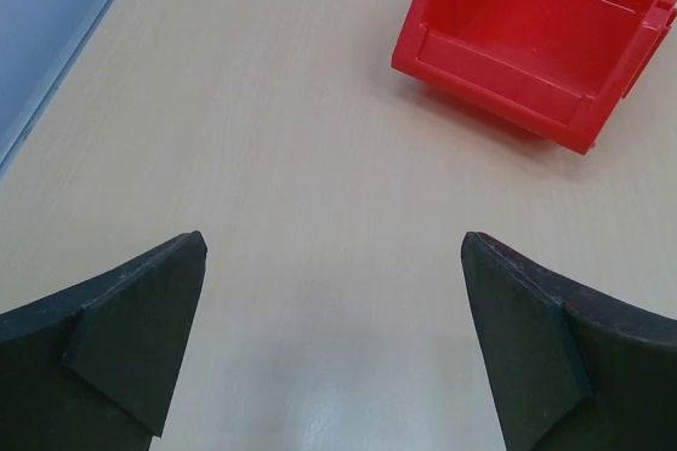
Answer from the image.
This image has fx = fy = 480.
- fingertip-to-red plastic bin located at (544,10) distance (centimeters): 28
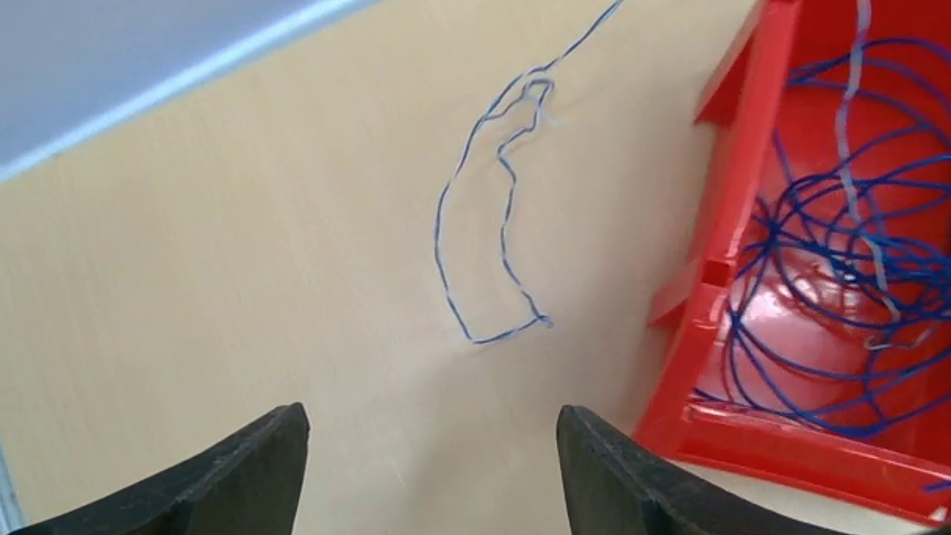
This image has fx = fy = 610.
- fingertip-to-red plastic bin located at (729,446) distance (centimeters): 11
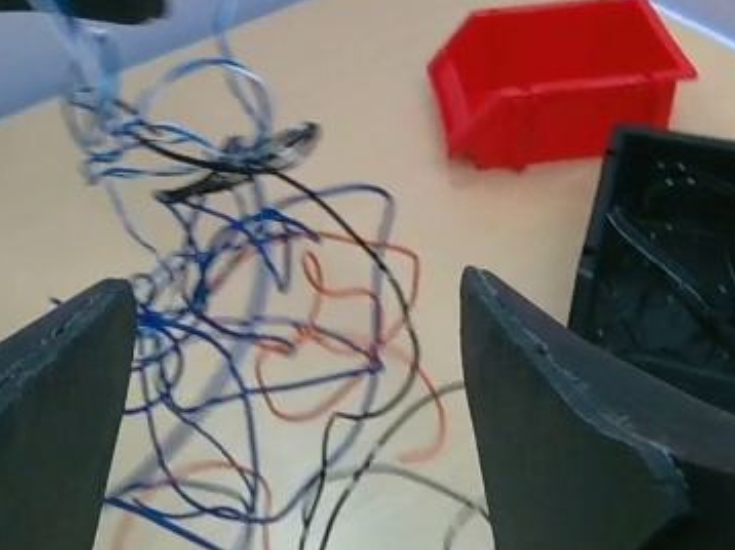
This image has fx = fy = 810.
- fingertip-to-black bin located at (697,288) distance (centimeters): 43
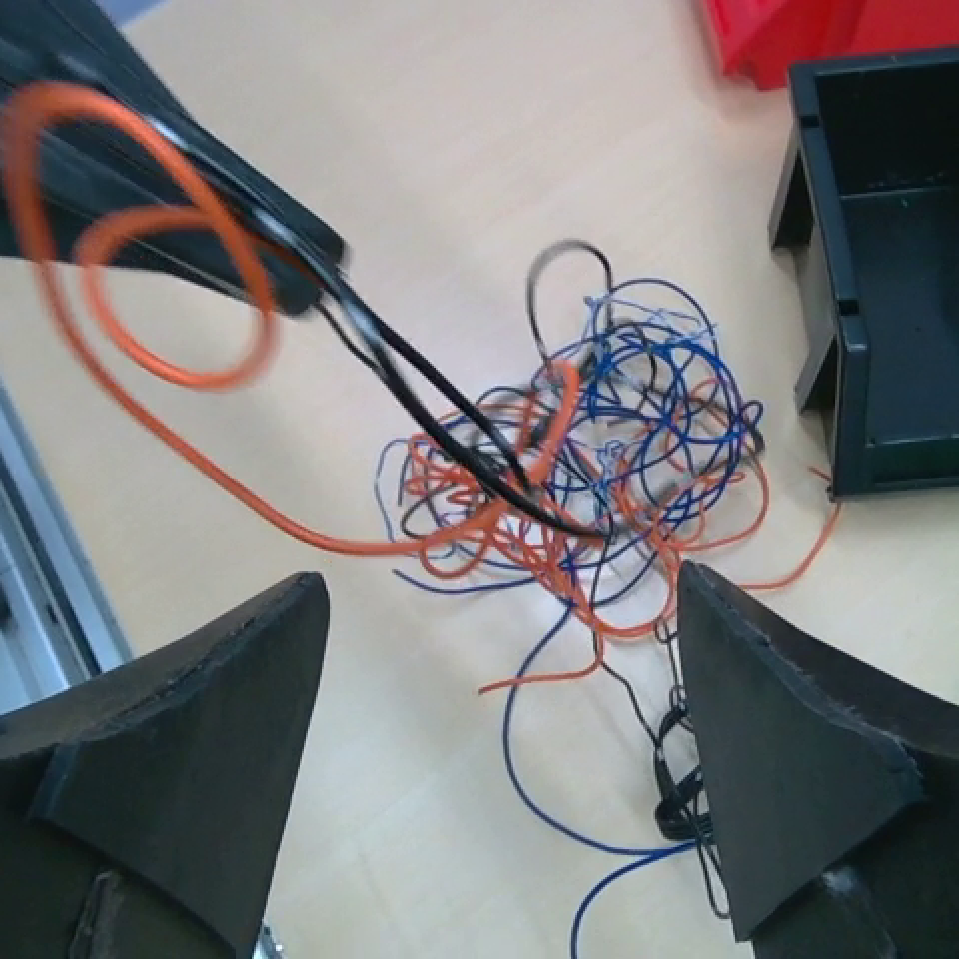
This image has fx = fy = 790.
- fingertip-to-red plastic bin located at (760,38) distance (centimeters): 36
